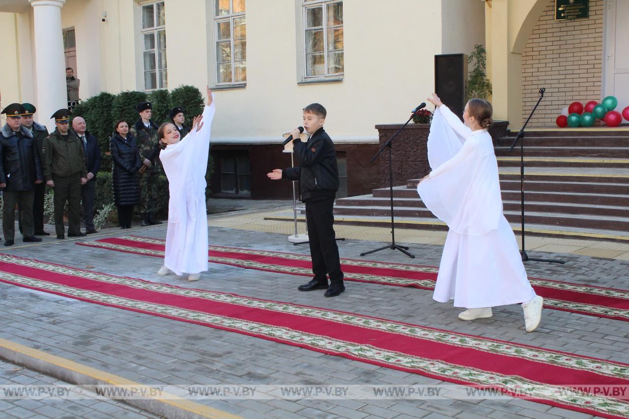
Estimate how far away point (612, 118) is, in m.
12.63
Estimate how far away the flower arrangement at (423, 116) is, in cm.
1285.9
